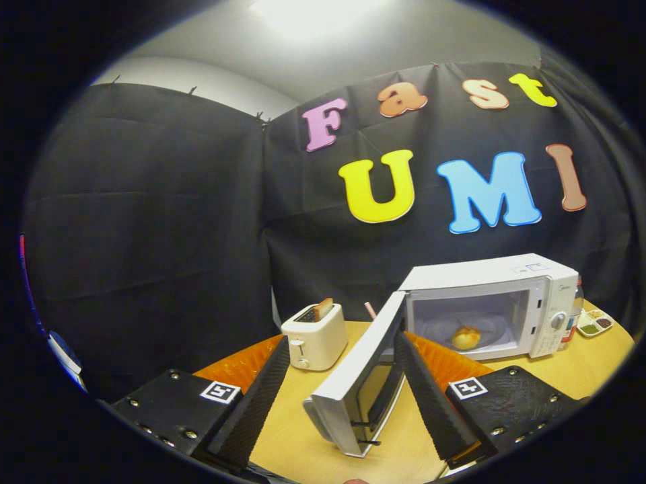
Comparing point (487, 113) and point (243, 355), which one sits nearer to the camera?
point (243, 355)

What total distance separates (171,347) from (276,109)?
239.3cm

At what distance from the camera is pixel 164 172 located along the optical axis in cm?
66.7

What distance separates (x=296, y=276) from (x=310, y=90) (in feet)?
7.96

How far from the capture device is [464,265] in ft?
1.70

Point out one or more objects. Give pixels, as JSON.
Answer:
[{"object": "open microwave door", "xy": [359, 376]}, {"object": "wooden table", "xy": [587, 376]}]

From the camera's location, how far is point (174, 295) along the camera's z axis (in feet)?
2.15

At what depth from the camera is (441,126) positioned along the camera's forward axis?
667mm

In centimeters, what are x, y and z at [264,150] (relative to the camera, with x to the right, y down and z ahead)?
(-33.9, -59.7, 112.4)

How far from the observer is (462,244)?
0.67 metres

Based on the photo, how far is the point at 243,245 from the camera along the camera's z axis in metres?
0.96

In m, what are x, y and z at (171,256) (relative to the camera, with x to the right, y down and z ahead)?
(-0.565, 0.053, 0.675)

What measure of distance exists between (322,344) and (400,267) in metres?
0.47

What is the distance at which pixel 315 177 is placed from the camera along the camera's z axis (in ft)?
3.26

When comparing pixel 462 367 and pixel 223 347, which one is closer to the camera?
pixel 462 367

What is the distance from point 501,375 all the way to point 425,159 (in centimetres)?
85.9

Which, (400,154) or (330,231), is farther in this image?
(330,231)

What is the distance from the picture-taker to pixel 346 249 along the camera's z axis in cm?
91.0
